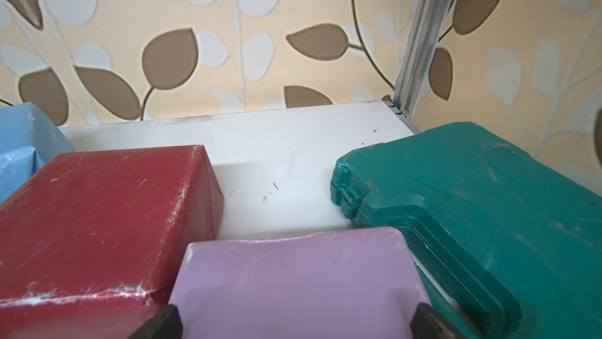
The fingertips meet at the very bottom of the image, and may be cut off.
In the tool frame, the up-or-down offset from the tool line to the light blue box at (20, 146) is 19 mm up.
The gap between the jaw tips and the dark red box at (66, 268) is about 138 mm.
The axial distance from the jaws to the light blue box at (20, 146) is 149 mm.
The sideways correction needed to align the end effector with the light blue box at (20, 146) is 263 mm left.
